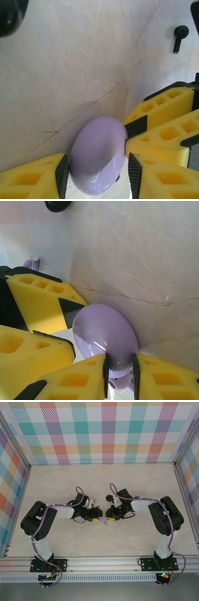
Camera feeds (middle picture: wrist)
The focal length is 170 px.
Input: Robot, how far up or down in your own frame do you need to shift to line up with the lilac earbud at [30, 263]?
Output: Looks like 0.028 m up.
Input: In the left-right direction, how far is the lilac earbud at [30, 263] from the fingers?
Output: About 0.101 m to the left, I think.
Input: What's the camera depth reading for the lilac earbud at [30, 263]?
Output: The depth is 0.183 m.
